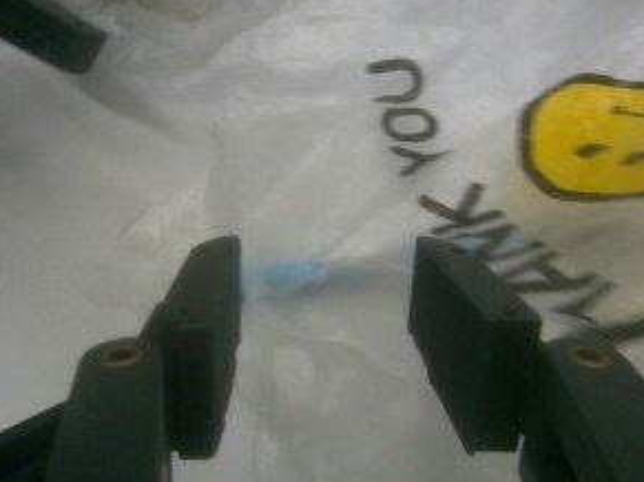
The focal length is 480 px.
Pixel 288,357: more than 10 in from the lens or not? Reply YES or NO.
=> NO
Which one is closer to the lens, pixel 622,63 or pixel 231,5, in this image?
=> pixel 622,63
depth from camera for pixel 253,51
=> 11.8 in
Please report the distance between the lens and pixel 357,38.
=> 11.9 in
In this image, is pixel 129,80 over 5 in away from the camera? Reply YES or NO.
=> YES
Estimate the distance that separates pixel 253,51 and pixel 410,5.
=> 4.5 in
Please compute the straight-line distance between pixel 357,38 and pixel 129,80.
=> 5.7 in
What depth does the camera see pixel 410,5 at?
=> 13.0 in
